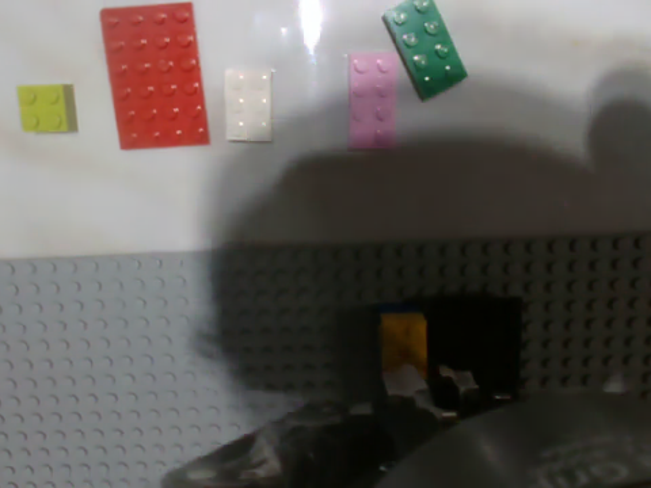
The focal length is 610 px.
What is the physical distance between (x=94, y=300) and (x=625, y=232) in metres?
0.203

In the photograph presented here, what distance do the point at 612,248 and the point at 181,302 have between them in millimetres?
165

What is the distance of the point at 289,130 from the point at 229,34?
0.039 metres

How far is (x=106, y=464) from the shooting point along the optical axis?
253mm

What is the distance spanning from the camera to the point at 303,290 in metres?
0.236

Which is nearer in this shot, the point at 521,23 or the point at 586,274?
the point at 521,23

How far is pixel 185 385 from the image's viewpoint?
0.245 meters

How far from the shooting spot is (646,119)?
0.222 metres

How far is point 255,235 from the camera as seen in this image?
0.760 feet

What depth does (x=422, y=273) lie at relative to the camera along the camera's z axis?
0.767 feet

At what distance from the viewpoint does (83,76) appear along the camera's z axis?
0.716 feet

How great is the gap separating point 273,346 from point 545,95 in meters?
0.137

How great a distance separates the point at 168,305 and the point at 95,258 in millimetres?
33

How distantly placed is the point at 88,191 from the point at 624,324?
21.0cm

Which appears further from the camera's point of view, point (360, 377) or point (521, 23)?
point (360, 377)

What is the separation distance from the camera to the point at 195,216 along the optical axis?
230 mm

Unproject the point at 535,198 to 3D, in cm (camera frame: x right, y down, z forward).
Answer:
(7.7, -1.7, 22.9)

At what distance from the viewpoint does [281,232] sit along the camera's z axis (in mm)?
232

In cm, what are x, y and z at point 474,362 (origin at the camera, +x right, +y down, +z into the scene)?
(5.6, 4.5, 23.3)

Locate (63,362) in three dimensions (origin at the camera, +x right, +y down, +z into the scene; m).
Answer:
(-0.104, 0.047, 0.243)
